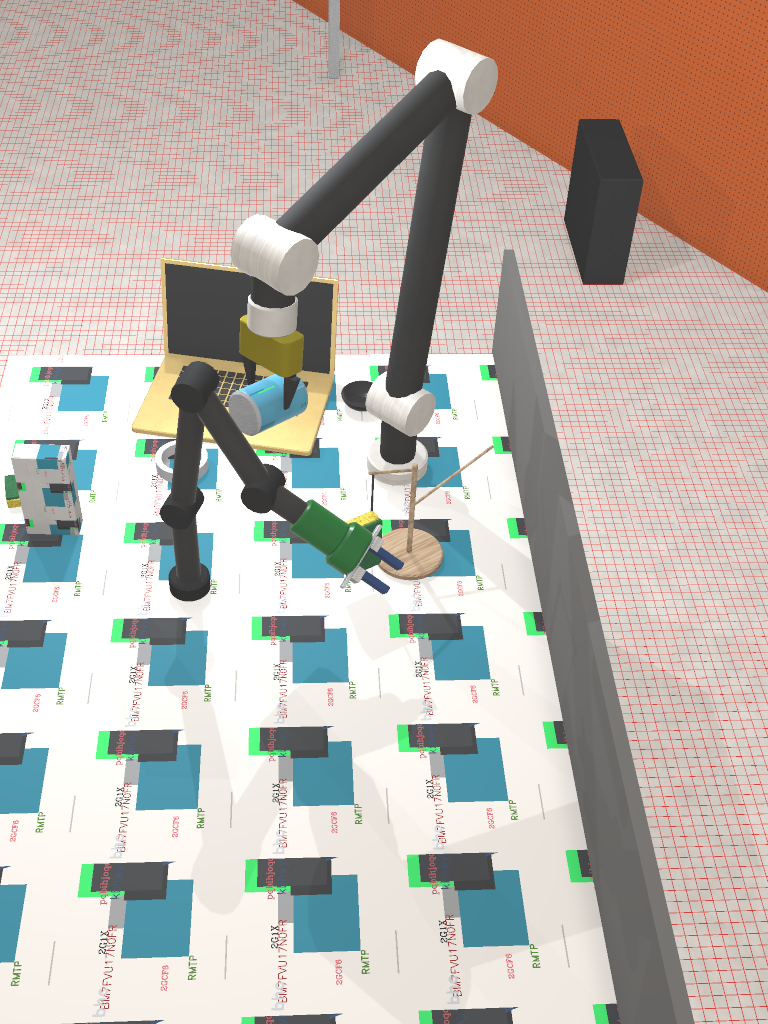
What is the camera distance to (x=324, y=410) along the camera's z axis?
2566 mm

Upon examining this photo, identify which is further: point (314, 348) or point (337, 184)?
point (314, 348)

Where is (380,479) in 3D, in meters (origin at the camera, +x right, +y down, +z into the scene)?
(-0.007, -0.061, 2.418)

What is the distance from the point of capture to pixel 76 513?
2.267m

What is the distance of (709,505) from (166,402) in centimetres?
158.1

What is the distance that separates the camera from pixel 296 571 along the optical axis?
2.250m

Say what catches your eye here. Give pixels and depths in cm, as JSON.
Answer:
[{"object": "bowl", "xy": [356, 394], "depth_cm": 260.4}]

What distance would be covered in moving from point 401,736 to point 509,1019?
0.470 meters

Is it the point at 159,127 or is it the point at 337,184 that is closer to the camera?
the point at 337,184

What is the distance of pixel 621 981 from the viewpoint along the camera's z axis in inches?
66.02

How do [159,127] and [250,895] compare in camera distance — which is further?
[159,127]

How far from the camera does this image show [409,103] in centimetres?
193.4

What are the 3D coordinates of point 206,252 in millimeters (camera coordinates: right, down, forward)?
(-585, -855, 4223)

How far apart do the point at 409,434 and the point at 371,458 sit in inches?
4.68

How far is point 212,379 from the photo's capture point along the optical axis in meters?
1.888

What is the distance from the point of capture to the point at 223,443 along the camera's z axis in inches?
75.75

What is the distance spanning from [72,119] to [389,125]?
3288 mm

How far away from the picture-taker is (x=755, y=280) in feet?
13.765
